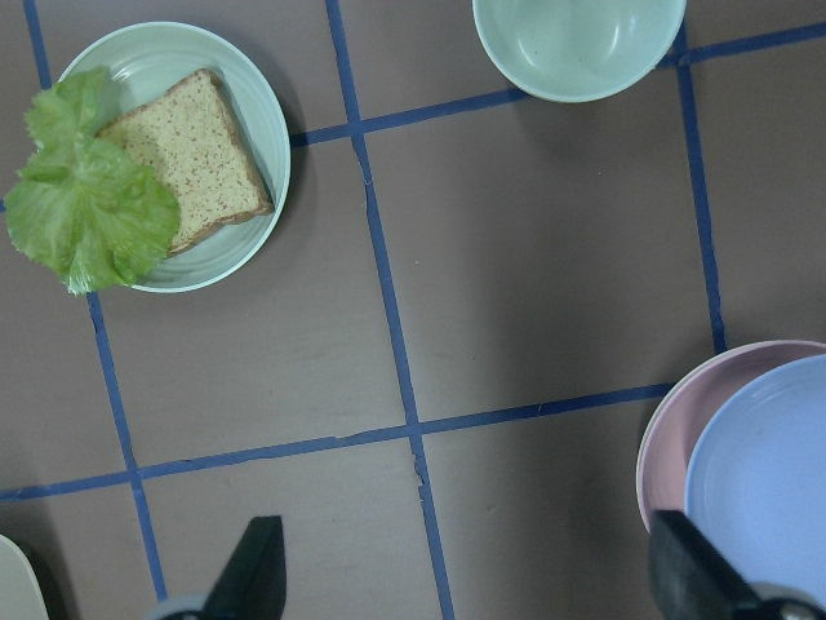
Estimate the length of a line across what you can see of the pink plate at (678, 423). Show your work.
True span ≈ 14.5 cm
Edges: (638, 493), (774, 341)
Span in the image = √((774 - 638)² + (493 - 341)²) = 204 px
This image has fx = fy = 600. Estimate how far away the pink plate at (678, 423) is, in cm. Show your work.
Distance from the camera = focal length · true span / span in the image = 600 · 14.5 / 204 = 42.6 cm
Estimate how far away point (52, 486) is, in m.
0.517
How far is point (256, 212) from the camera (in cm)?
45.1
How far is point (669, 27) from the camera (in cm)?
38.6
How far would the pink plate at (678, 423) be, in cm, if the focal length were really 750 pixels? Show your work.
Distance from the camera = focal length · true span / span in the image = 750 · 14.5 / 204 = 53.3 cm
